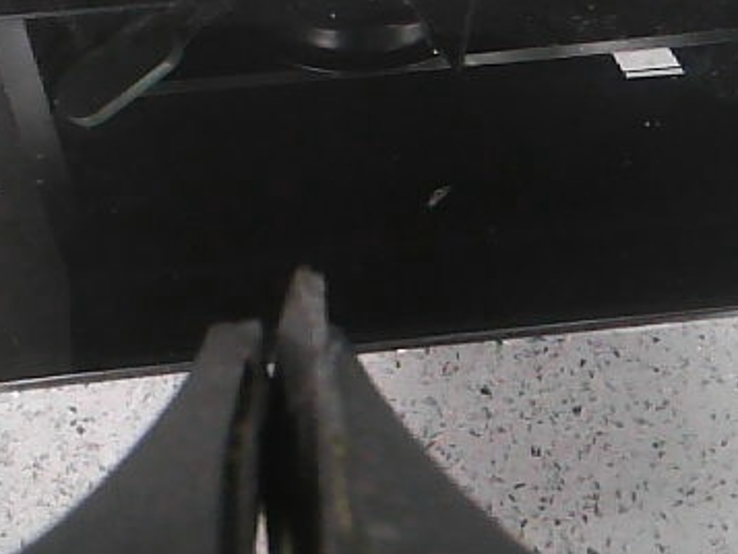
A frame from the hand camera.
farther target (the spot at pixel x=176, y=420, the spot at pixel x=670, y=455) - The spot at pixel x=670, y=455
the spot at pixel x=612, y=75 camera depth - 34.2 centimetres
estimated 3D distance, the spot at pixel x=391, y=337 to the spot at pixel x=612, y=75 - 12.4 centimetres
the spot at pixel x=391, y=337 z-depth - 29.3 centimetres
camera-nearest of the spot at pixel x=131, y=40 and the spot at pixel x=699, y=493 - The spot at pixel x=699, y=493
d(the spot at pixel x=131, y=40, the spot at pixel x=391, y=131) - 9.6 centimetres
